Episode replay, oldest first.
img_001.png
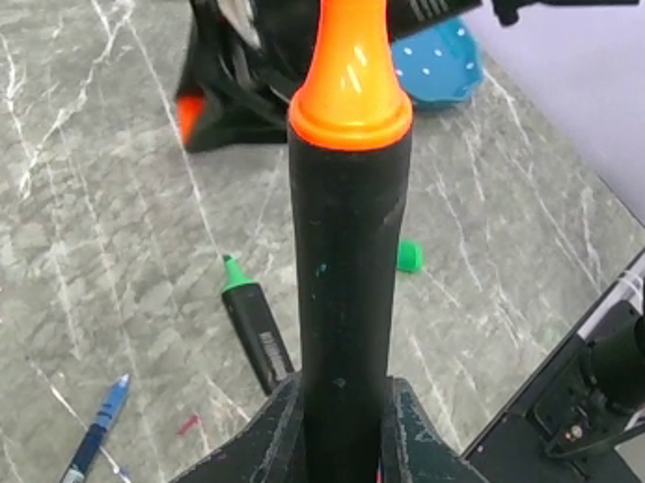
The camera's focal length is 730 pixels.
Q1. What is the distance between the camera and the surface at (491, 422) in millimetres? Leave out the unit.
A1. 525

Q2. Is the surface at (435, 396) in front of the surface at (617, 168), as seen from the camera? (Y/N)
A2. Y

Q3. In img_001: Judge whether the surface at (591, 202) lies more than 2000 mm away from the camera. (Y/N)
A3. N

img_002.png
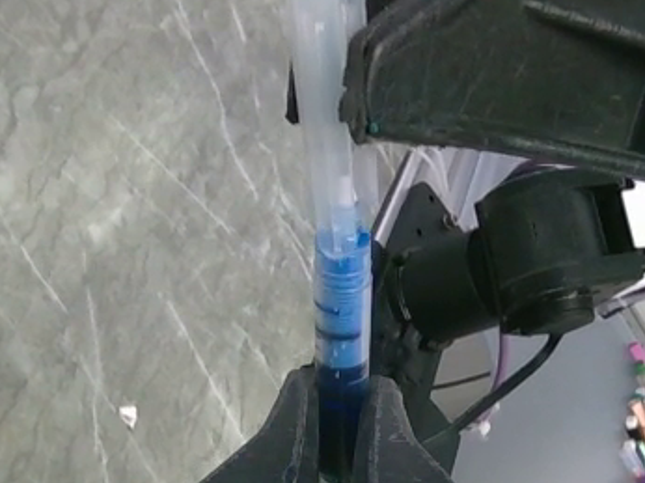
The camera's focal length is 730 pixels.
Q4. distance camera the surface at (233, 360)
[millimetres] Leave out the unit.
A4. 357

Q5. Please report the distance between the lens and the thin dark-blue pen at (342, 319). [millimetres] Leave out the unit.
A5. 123

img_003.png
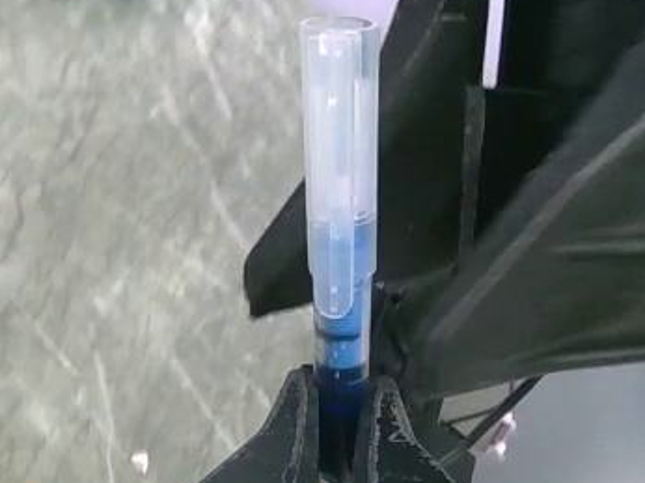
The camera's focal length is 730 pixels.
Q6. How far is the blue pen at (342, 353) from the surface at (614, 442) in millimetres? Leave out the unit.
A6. 580

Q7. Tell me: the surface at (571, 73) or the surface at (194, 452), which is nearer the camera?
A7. surface at (571, 73)

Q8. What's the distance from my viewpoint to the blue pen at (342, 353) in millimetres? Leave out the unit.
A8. 124

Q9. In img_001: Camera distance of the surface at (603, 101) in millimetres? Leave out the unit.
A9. 805

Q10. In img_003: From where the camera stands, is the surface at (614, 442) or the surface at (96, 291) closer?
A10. surface at (96, 291)

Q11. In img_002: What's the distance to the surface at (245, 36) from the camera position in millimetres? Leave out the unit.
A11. 454

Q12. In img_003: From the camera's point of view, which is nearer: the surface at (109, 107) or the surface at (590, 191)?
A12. surface at (590, 191)

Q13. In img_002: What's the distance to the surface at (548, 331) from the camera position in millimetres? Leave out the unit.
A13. 389

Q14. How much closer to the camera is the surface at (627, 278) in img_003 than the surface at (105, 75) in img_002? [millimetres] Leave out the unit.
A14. 217

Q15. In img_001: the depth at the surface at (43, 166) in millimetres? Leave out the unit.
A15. 479

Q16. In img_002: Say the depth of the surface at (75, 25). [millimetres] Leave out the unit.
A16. 360

